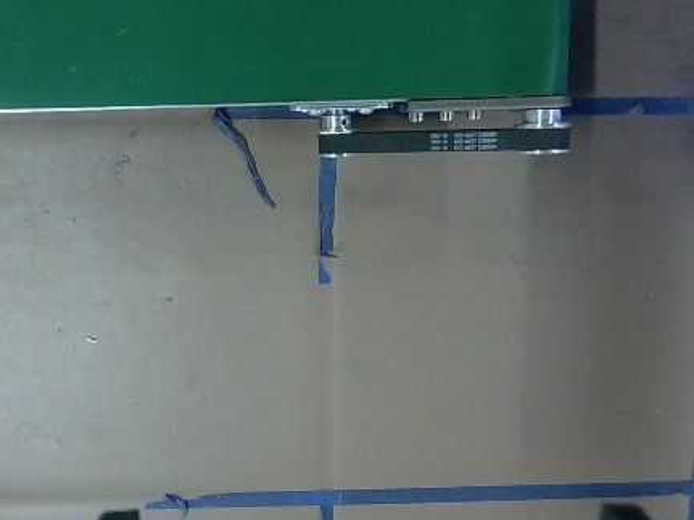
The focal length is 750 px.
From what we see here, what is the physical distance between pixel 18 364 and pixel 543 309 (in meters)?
0.32

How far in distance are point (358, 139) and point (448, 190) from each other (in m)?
0.08

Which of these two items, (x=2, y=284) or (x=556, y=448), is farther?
(x=556, y=448)

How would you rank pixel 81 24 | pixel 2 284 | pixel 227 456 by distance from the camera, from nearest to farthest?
pixel 81 24 → pixel 2 284 → pixel 227 456

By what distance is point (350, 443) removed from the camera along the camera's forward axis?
46.9 centimetres

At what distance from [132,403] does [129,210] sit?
0.12 meters

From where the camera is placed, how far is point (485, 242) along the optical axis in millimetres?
451

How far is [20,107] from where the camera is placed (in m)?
0.35

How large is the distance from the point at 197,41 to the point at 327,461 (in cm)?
26.5

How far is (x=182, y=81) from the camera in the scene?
35.5 centimetres

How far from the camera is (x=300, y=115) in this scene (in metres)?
0.42

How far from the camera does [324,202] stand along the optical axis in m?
0.44

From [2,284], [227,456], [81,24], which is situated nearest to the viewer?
[81,24]

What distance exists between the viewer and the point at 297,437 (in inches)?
18.33

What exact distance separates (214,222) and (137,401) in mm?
121

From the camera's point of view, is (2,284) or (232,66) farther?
(2,284)

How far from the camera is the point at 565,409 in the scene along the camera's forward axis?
476mm

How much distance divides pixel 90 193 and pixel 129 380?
0.12 meters

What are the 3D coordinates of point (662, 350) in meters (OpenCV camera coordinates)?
(0.195, 0.056, 0.473)

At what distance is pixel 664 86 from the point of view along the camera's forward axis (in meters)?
0.44

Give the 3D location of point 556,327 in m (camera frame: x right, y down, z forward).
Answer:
(0.128, 0.041, 0.465)

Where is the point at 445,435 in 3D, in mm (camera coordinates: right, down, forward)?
(61, 110, 473)

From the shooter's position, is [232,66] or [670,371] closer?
[232,66]
